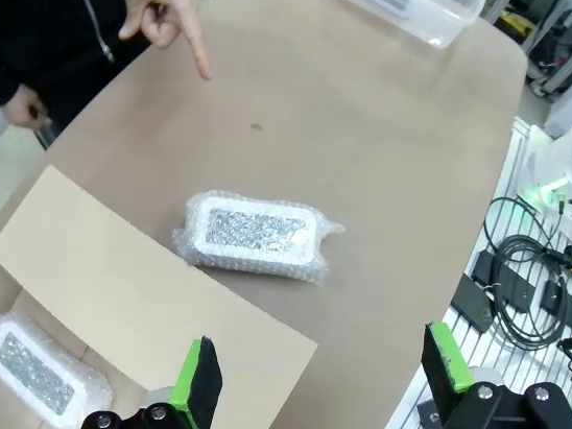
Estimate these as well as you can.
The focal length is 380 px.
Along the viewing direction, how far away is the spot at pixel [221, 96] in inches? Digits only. 23.5
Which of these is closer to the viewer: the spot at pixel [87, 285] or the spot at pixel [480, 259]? spot at pixel [87, 285]
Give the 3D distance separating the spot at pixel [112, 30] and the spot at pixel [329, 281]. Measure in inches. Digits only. 22.1
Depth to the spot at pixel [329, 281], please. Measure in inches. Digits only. 20.4
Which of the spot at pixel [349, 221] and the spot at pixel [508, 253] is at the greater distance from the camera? spot at pixel [508, 253]
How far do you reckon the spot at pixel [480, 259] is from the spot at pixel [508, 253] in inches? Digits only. 2.7
